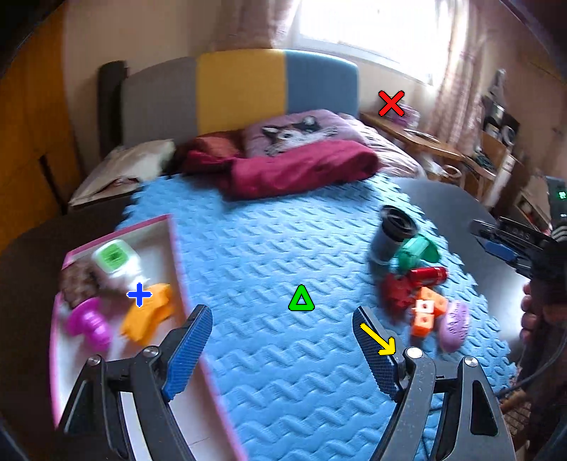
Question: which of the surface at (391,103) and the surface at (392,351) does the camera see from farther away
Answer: The surface at (391,103) is deeper.

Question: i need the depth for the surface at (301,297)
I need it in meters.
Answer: The surface at (301,297) sits about 0.233m away.

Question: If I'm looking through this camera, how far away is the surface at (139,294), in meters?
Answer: Its depth is about 0.204m.

